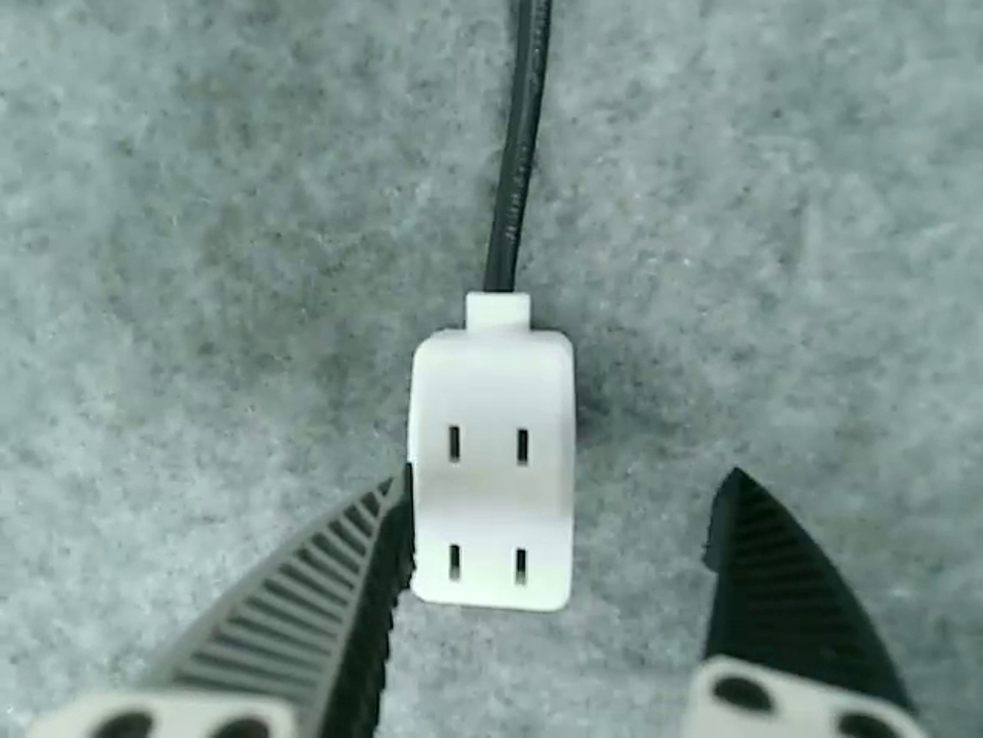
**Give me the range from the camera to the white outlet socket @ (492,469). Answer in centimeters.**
12.4 cm

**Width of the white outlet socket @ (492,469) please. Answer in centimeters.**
3.0 cm

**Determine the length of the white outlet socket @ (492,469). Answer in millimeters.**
58 mm

